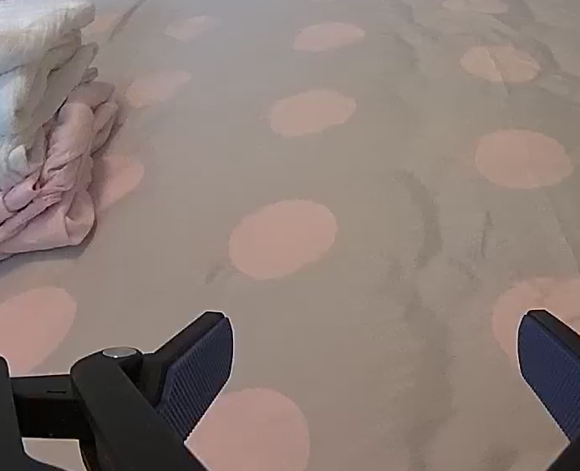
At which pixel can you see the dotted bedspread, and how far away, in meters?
[375,83], 0.540 meters

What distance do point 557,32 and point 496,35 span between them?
0.066 m

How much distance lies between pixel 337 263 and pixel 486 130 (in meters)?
0.173

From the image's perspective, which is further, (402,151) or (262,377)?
(402,151)

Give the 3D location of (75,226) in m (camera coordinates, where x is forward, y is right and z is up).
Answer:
(0.433, -0.155, 0.004)

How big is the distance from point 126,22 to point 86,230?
0.438 meters

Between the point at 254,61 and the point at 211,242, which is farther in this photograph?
the point at 254,61

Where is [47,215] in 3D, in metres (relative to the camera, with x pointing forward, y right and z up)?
(0.431, -0.177, 0.012)

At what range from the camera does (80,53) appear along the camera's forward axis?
1.715ft

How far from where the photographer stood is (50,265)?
434 mm

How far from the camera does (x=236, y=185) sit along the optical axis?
46.4 centimetres

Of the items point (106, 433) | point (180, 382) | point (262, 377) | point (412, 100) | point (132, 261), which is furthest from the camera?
point (412, 100)

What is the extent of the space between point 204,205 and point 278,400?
0.179 metres

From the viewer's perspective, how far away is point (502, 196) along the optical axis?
402 millimetres

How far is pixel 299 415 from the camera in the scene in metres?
0.313

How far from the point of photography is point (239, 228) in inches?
16.79

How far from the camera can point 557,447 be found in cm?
26.7

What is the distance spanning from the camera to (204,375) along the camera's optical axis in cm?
13.2
